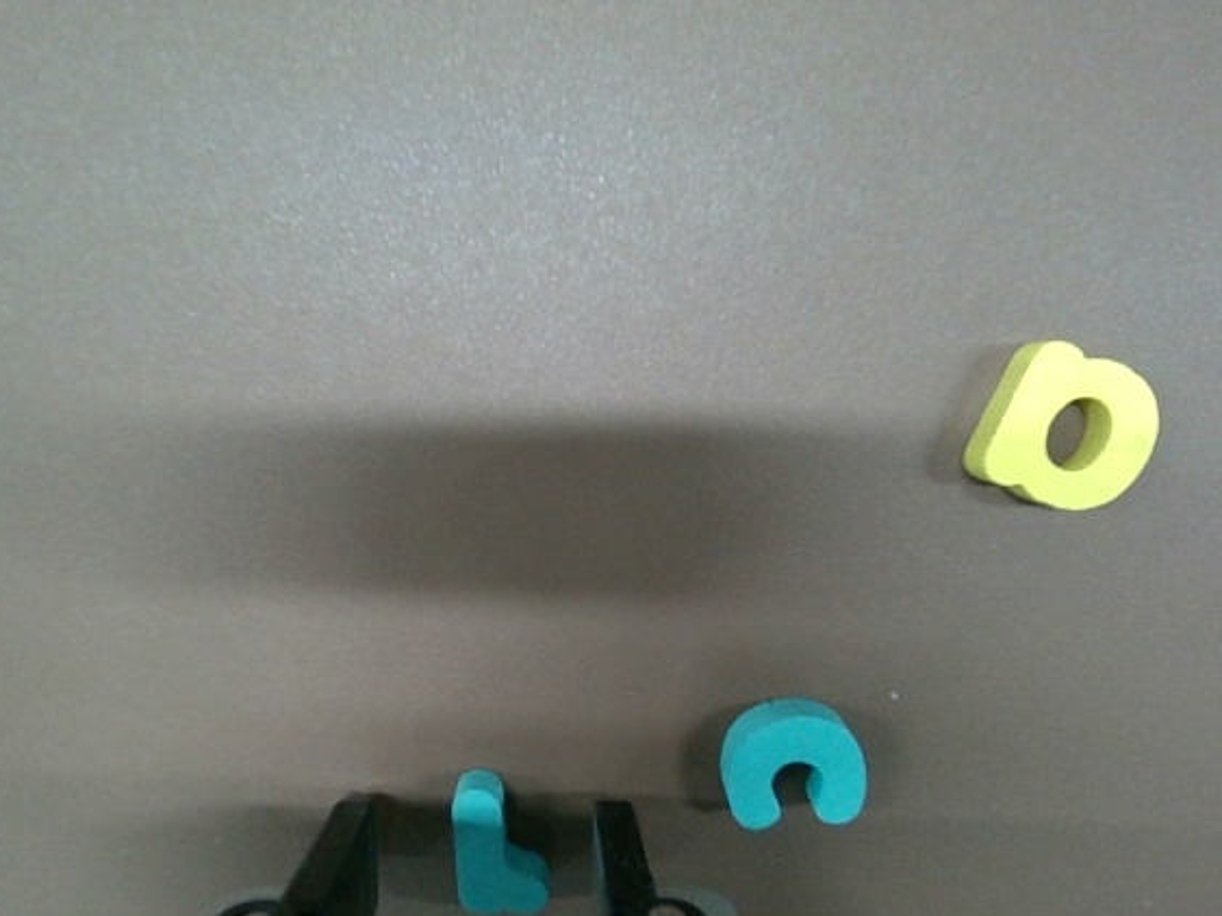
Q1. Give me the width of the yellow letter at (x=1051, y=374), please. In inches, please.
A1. 1.1

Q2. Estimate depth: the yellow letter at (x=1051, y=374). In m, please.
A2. 0.134

